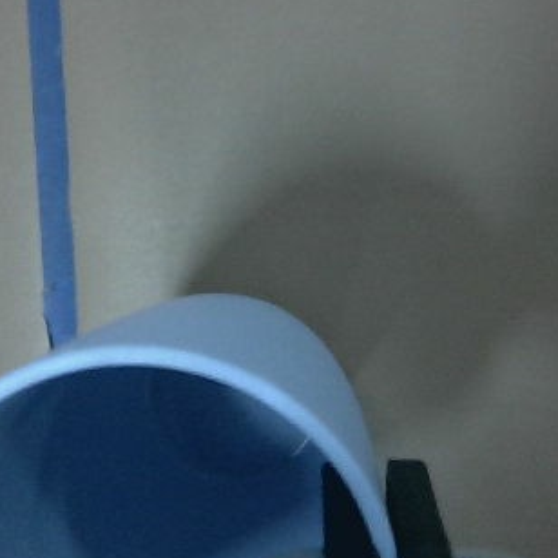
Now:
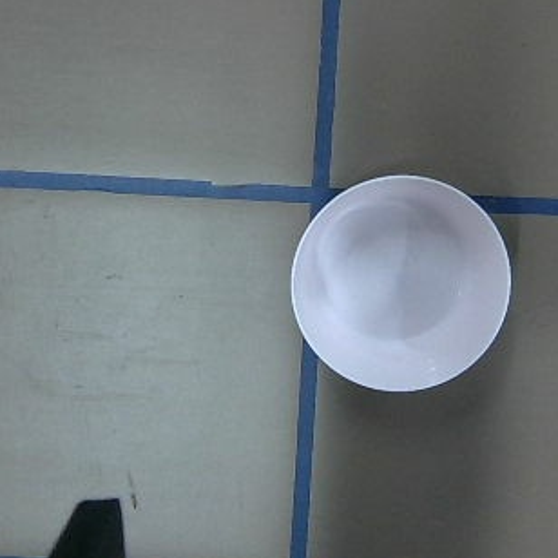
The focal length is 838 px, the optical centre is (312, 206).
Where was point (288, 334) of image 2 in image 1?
out of view
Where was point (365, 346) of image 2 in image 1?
out of view
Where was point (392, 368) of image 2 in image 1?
out of view
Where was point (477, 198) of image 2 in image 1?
out of view
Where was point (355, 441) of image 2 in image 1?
out of view
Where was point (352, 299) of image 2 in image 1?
out of view
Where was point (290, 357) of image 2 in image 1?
out of view
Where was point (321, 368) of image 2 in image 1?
out of view
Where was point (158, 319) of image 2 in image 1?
out of view
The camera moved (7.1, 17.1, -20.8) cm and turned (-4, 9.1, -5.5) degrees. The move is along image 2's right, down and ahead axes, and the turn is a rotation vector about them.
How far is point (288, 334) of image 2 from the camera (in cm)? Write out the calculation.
In image 1: out of view, so can't triangulate
Depth by eye ≈ 50.4 cm
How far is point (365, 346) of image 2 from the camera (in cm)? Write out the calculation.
In image 1: out of view, so can't triangulate
Depth by eye ≈ 49.8 cm
